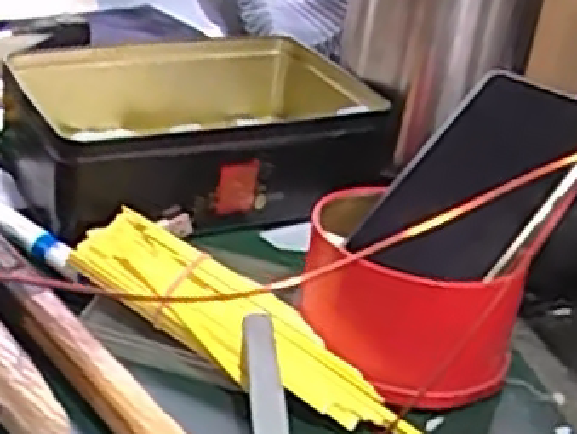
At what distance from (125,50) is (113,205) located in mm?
161

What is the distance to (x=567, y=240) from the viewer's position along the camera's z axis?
553mm

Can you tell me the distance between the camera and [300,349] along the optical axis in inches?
18.03

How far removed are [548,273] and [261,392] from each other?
19.5 cm

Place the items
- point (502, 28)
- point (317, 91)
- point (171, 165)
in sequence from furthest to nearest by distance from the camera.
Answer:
point (317, 91), point (502, 28), point (171, 165)

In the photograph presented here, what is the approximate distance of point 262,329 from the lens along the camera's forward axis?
464 mm

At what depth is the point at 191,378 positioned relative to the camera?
46.1 cm

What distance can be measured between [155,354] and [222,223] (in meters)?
0.129

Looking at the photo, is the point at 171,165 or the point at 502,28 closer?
the point at 171,165

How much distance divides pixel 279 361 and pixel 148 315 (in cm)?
7.0

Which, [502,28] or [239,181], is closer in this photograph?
[239,181]

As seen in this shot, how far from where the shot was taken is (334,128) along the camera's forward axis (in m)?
0.587

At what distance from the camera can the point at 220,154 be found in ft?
1.794

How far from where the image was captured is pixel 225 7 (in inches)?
34.23

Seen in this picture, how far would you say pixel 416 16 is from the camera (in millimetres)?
614

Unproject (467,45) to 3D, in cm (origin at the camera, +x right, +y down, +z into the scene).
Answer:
(10.9, -10.7, 61.4)

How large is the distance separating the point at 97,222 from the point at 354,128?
16.6cm

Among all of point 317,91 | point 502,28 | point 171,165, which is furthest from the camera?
point 317,91

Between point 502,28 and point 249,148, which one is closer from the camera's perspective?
point 249,148

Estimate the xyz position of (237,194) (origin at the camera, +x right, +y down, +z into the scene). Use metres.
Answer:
(-0.030, -0.013, 0.573)

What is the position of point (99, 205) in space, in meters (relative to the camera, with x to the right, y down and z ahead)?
(-0.104, -0.006, 0.534)

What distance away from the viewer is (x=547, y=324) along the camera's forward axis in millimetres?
555

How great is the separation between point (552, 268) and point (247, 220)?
0.171 meters
